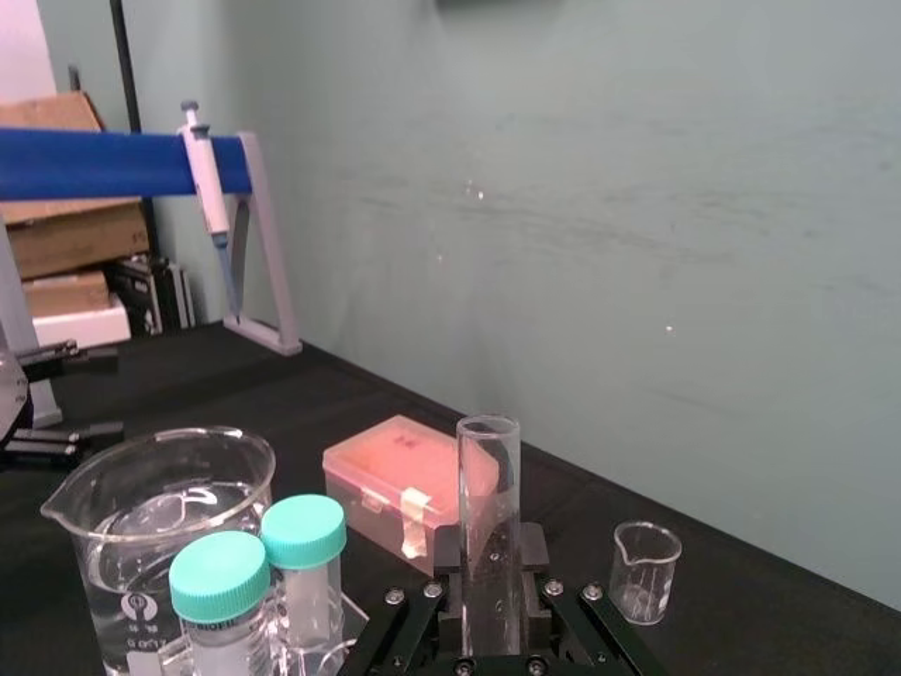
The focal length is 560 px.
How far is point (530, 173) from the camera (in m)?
0.794
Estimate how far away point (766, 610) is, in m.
0.351
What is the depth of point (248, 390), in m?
0.630
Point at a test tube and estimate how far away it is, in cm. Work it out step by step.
Position in the image: (220, 576)
Endpoints: (174, 605), (264, 602)
Apparent size = √((264 - 174)² + (605 - 602)²) = 90 px
Actual size ≈ 3.1 cm
Distance = focal length × actual size / apparent size = 560 × 3.1 / 90 = 19.3 cm
